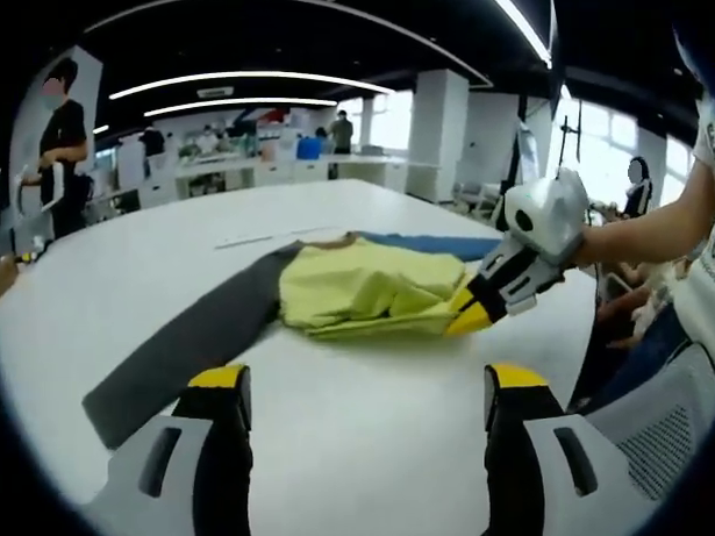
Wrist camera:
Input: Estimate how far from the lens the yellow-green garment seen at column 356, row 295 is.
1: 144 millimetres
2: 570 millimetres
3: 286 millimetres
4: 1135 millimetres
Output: 3
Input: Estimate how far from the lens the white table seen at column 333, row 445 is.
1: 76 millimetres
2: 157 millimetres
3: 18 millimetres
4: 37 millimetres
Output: 2
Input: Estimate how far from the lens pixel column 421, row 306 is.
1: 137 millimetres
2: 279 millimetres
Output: 2
